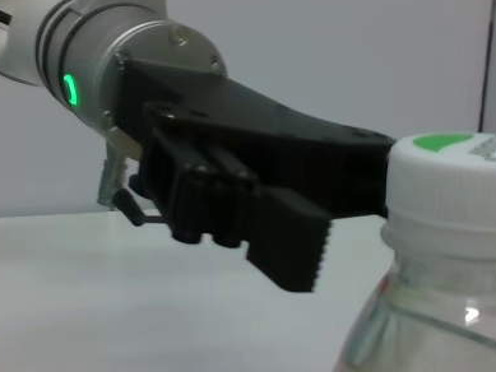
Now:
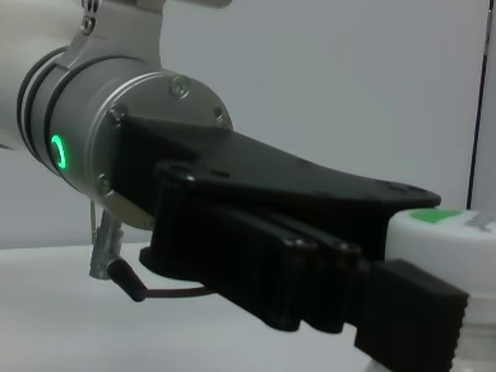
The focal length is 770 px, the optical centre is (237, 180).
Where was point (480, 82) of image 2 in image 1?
[486, 47]
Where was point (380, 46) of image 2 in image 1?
[388, 11]
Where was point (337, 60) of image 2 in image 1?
[345, 25]
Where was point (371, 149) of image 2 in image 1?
[378, 113]
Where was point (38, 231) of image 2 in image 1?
[56, 188]
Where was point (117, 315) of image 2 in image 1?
[131, 266]
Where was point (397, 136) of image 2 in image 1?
[403, 101]
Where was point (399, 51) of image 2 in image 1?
[407, 16]
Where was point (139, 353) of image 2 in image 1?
[151, 300]
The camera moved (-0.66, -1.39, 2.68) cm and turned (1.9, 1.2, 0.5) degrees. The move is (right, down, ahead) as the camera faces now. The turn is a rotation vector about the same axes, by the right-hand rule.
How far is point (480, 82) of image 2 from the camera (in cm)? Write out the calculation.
In image 1: (486, 47)
Lens distortion: small
With the camera's turn undone = (486, 47) rotated by (-1.9, -1.2, -0.5) degrees = (466, 72)
Shift in x = 466 - 480 = -14 px
Pixels from centre = 466 - 237 = 229 px
Depth = (focal length * move right - pixels from centre * move ahead) / shift = (770 * (-0.66) - 229 * 2.68) / (-14) = (-508.2 - 613.72) / (-14) = -1121.92 / (-14) = 80.1 cm
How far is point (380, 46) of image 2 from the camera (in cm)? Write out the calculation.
In image 1: (388, 11)
Lens distortion: small
With the camera's turn undone = (388, 11) rotated by (-1.9, -1.2, -0.5) degrees = (369, 37)
Shift in x = 369 - 380 = -11 px
Pixels from centre = 369 - 237 = 132 px
Depth = (focal length * move right - pixels from centre * move ahead) / shift = (770 * (-0.66) - 132 * 2.68) / (-11) = (-508.2 - 353.76) / (-11) = -861.96 / (-11) = 78.4 cm
